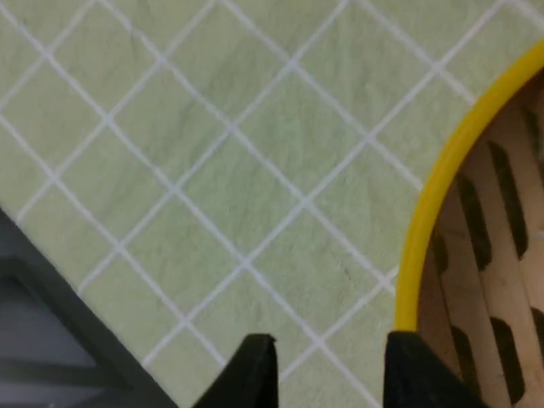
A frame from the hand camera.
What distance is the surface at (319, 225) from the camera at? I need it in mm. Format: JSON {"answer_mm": 283}
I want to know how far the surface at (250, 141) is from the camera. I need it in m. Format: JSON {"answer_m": 0.294}
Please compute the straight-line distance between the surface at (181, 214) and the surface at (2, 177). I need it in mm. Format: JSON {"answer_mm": 108}
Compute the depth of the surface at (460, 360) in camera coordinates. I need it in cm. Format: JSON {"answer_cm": 23.6}
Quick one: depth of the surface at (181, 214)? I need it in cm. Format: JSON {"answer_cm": 30.7}
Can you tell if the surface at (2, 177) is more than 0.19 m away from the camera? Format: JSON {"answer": true}
